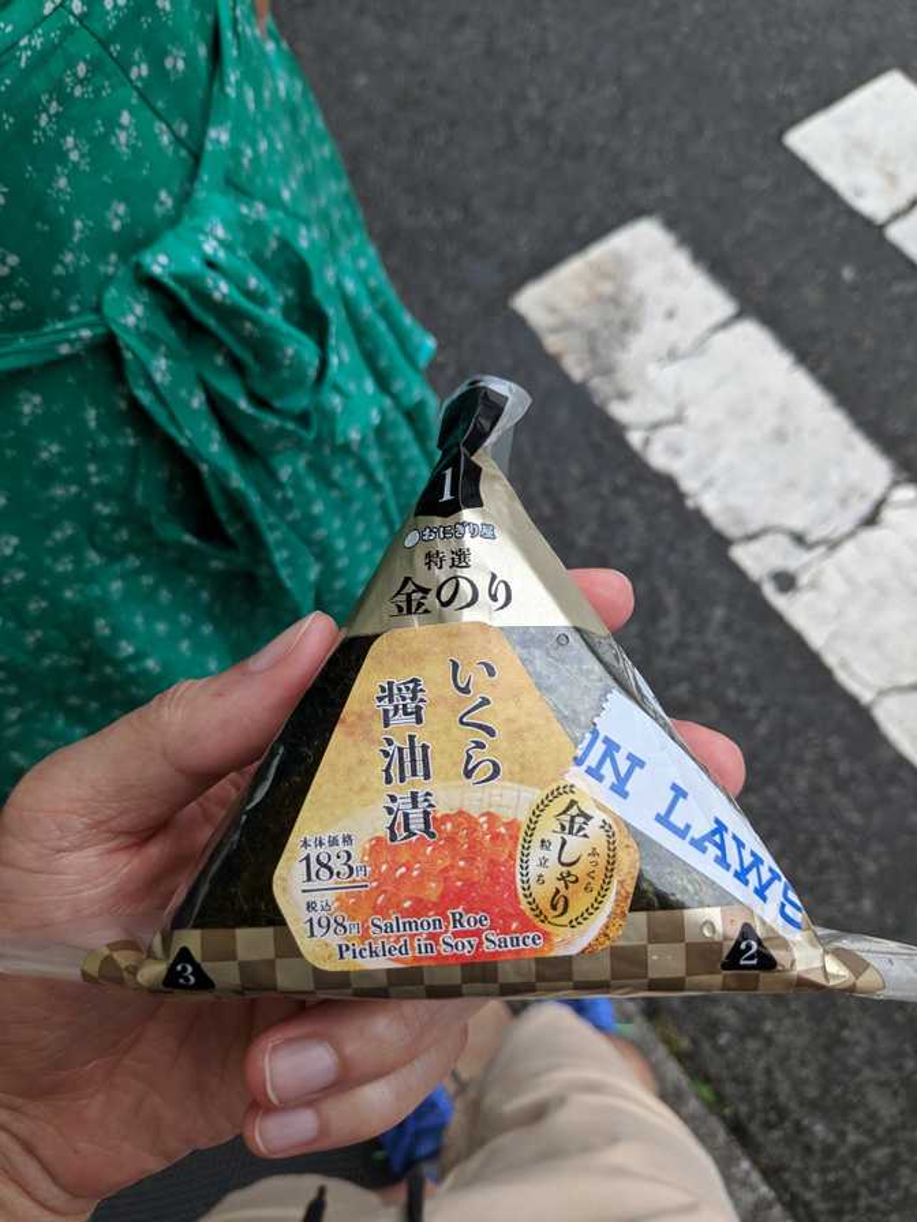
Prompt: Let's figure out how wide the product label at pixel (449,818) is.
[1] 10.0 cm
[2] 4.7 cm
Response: 2

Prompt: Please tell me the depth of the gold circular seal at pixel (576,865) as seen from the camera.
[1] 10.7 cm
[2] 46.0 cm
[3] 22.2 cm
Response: 3

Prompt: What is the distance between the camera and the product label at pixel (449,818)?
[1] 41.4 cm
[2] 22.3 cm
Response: 2

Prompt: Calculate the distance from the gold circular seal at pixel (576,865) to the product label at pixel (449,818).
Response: 1.9 cm.

